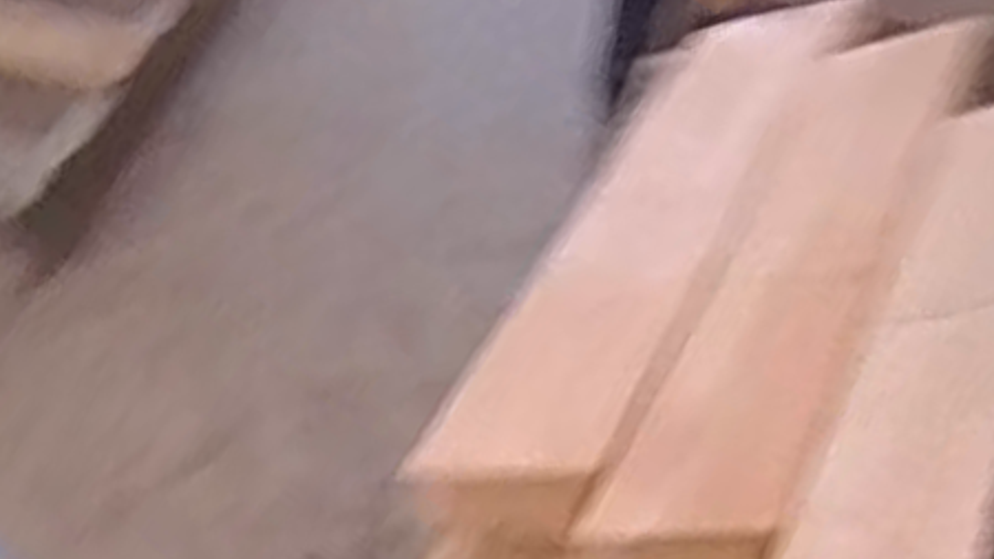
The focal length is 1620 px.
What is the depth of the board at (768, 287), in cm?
62.0
